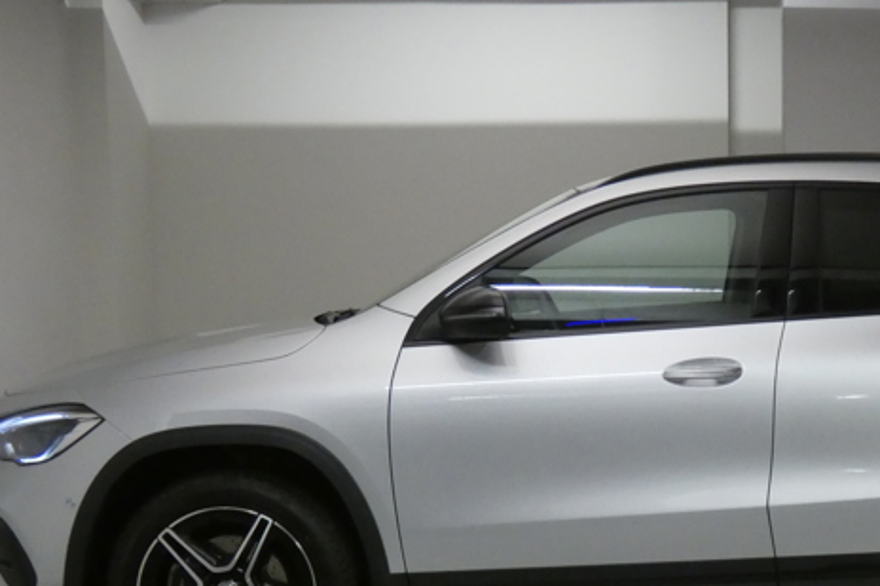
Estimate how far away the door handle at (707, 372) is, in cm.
544.3
